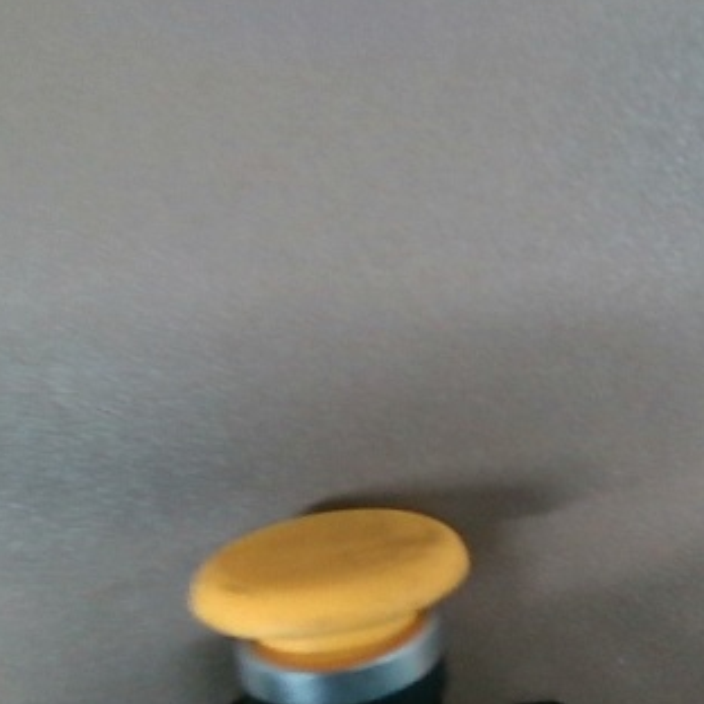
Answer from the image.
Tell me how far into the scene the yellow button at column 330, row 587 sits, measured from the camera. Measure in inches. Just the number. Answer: 4.6
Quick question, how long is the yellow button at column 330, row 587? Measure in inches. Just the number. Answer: 1.4
